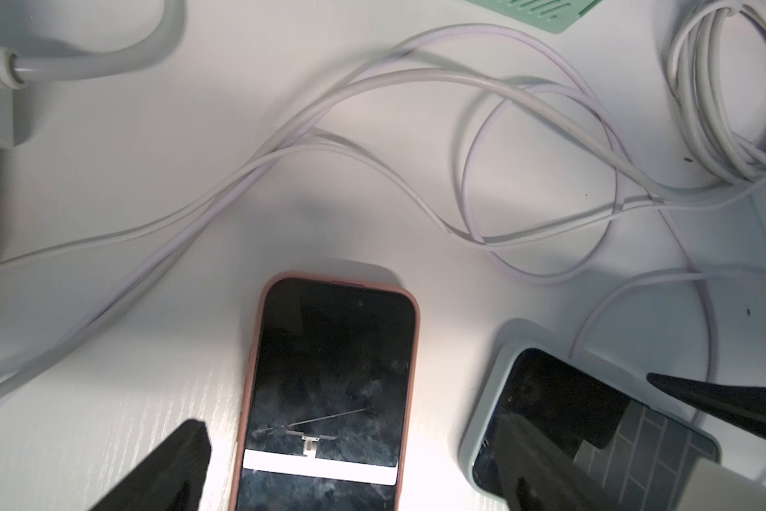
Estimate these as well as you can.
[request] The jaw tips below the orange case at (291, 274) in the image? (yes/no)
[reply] Yes.
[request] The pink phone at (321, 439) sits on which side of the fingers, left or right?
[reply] Looks like left.
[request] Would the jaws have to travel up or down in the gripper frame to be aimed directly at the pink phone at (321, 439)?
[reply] Move the gripper down.
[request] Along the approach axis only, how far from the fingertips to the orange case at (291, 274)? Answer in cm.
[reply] Looks like 6.1 cm.
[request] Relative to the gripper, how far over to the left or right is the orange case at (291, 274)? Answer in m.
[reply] Looks like 0.028 m left.
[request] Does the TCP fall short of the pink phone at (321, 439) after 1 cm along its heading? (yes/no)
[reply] yes
